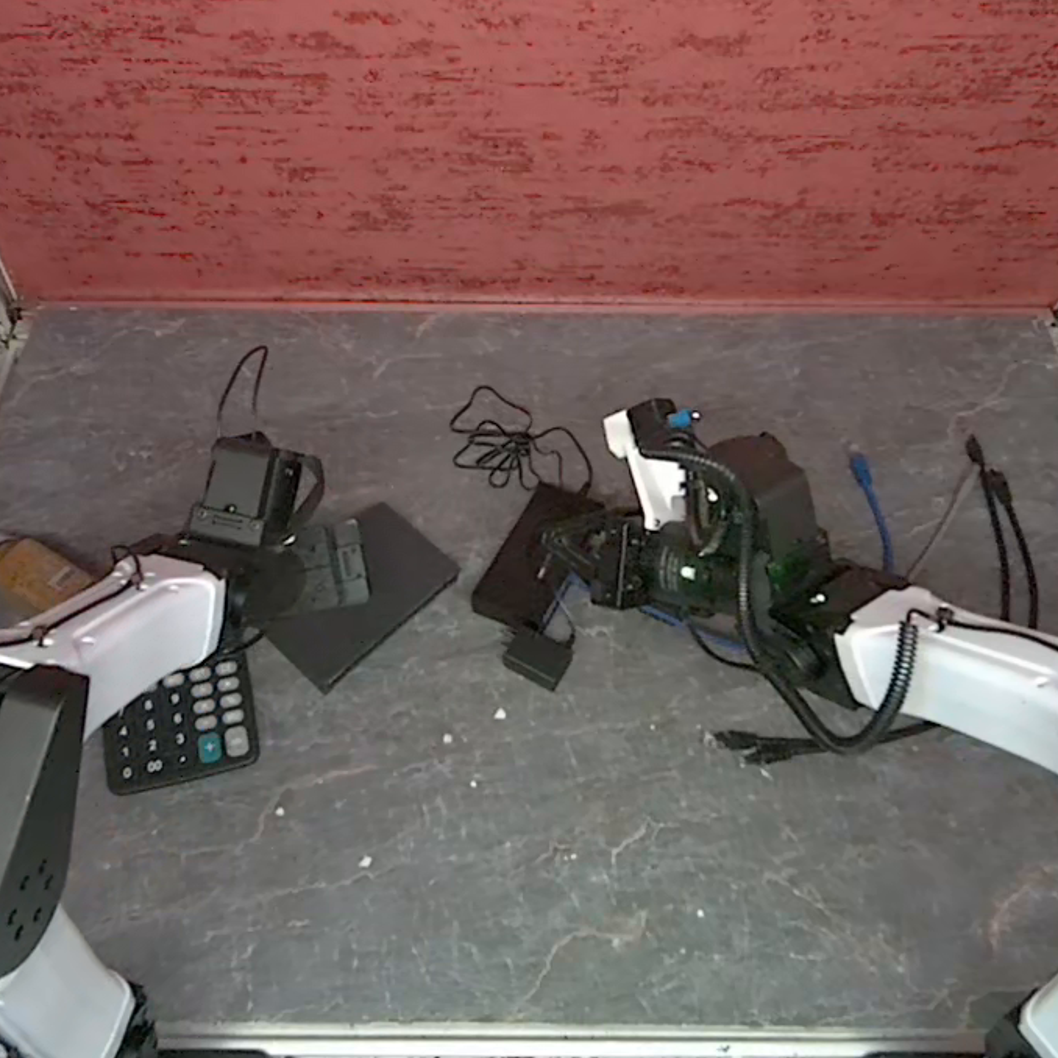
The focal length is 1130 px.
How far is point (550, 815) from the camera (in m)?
0.889
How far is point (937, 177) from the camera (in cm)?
114.0
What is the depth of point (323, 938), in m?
0.827
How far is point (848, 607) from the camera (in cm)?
67.1
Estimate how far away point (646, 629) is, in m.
0.993
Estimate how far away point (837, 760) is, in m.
0.915
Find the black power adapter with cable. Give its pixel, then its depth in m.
(495, 429), 1.131 m
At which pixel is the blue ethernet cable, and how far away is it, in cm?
(855, 456), 111.4 cm
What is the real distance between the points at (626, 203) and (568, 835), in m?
0.619
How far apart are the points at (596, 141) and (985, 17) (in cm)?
36.1
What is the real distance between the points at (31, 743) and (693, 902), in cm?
55.5
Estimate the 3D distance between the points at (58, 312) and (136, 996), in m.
0.783
